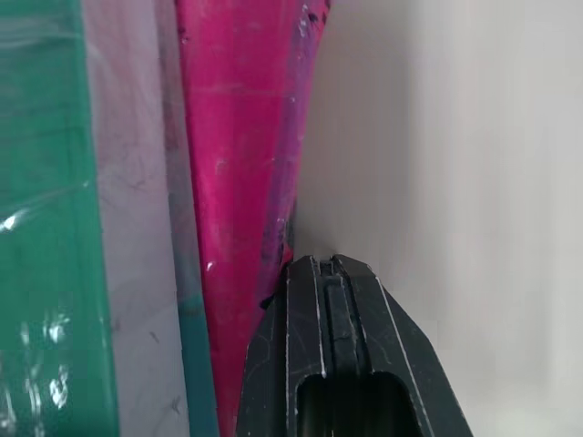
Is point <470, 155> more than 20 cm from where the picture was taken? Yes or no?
no
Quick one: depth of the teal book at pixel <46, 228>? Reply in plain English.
It's about 5.6 cm away.
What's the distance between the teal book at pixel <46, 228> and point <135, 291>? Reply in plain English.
Around 1.7 cm.
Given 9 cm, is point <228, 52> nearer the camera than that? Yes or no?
yes
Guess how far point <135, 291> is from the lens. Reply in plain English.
Looks like 6.1 cm.
